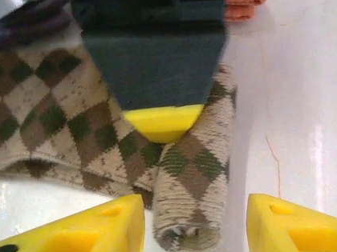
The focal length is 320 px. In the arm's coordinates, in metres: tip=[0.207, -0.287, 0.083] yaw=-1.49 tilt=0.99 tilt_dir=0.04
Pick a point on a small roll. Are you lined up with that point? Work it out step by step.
Small roll: at (190, 210)
Going straight down, the gripper lands at: (191, 230)
Error right in the picture ~ 0.000 m
Error up in the picture ~ 0.007 m
Picture right, in the arm's axes = (cos(yaw), sin(yaw)) = (cos(-1.49), sin(-1.49)) = (0.081, -0.997)
Picture up, in the arm's axes = (-sin(yaw), cos(yaw)) = (0.997, 0.081)
Move = error right * picture right + error up * picture up = 0.000 * (0.081, -0.997) + 0.007 * (0.997, 0.081) = (0.007, 0.001) m
New position = tip + move = (0.207, -0.287) + (0.007, 0.001) = (0.214, -0.286) m
Length of the move = sqrt(0.007**2 + 0.001**2) = 0.007 m
Lined up (within 0.02 m)? 0.007 < 0.02, so yes
